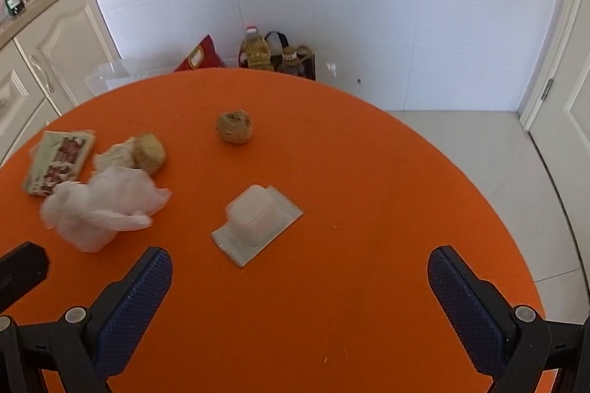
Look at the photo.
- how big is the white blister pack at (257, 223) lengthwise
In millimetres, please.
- 49 millimetres
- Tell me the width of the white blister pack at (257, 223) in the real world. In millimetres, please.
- 31 millimetres
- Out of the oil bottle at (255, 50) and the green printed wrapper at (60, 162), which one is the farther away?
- the oil bottle
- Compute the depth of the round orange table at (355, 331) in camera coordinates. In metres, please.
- 0.128 metres
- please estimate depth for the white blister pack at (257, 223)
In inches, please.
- 6.3 inches
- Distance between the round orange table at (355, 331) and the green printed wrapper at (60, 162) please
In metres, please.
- 0.255 metres
